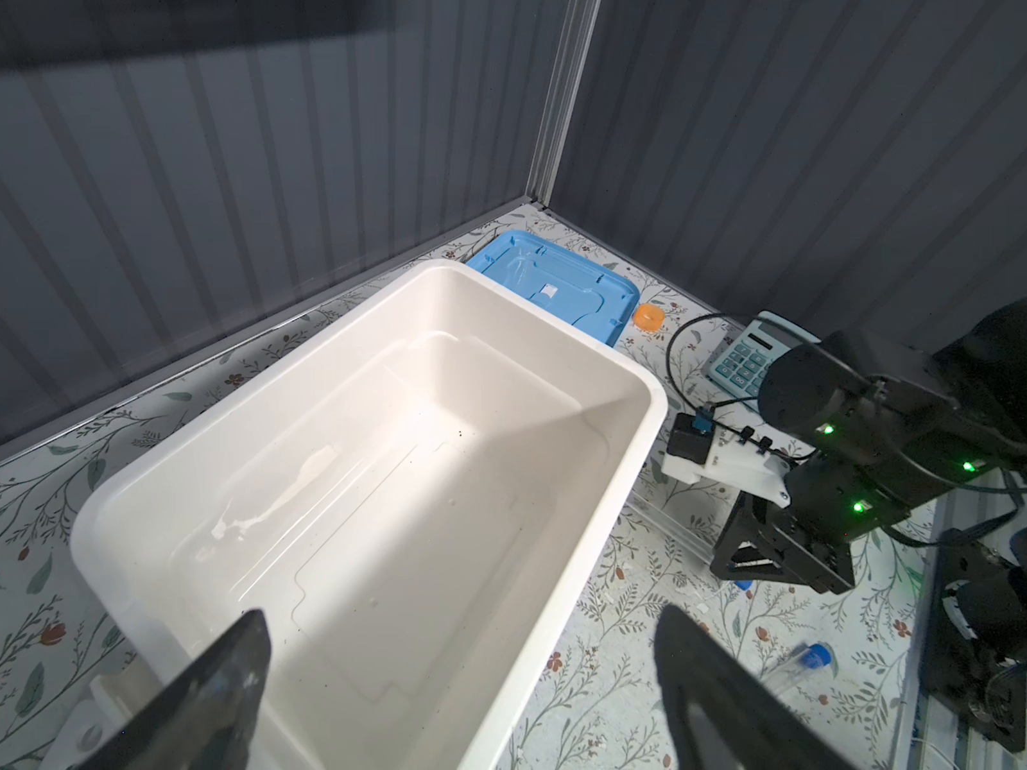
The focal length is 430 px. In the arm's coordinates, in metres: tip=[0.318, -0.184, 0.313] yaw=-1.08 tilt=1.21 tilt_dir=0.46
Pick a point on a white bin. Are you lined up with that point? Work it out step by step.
White bin: at (393, 495)
Going straight down, the gripper lands at: (424, 754)
Offset right in the picture ≈ -0.040 m
Offset up in the picture ≈ 0.189 m
Picture right, in the arm's axes = (cos(yaw), sin(yaw)) = (cos(-1.08), sin(-1.08)) = (0.471, -0.882)
Picture up, in the arm's axes = (-sin(yaw), cos(yaw)) = (0.882, 0.471)
Move = offset right * picture right + offset up * picture up = -0.040 * (0.471, -0.882) + 0.189 * (0.882, 0.471) = (0.148, 0.124) m
Goal = tip + move = (0.318, -0.184) + (0.148, 0.124) = (0.466, -0.060) m
Length of the move = sqrt(0.148^2 + 0.124^2) = 0.193 m
Lined up (within 0.02 m)? 0.193 >= 0.02, so no
